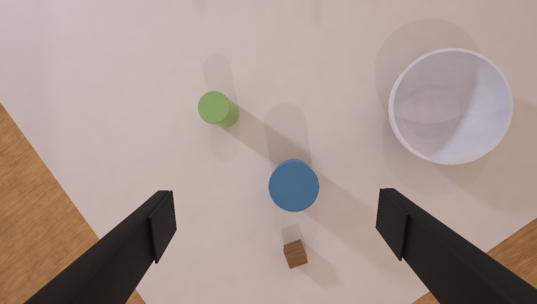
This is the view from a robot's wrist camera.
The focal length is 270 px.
In the comparison of the cylinder @ [293, 185] and the cylinder @ [218, 109], the gripper's nearest is the cylinder @ [293, 185].
In the comparison of the block and the bowl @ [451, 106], the gripper's nearest is the block.
In the comparison of the spot at [523, 122] and the spot at [364, 208], the gripper's nearest is the spot at [364, 208].
In the pointing direction, the distance still to close between the jaws and the spot at [79, 160] is 20.5 cm.
Relative to the gripper, the spot at [79, 160] is on the left.
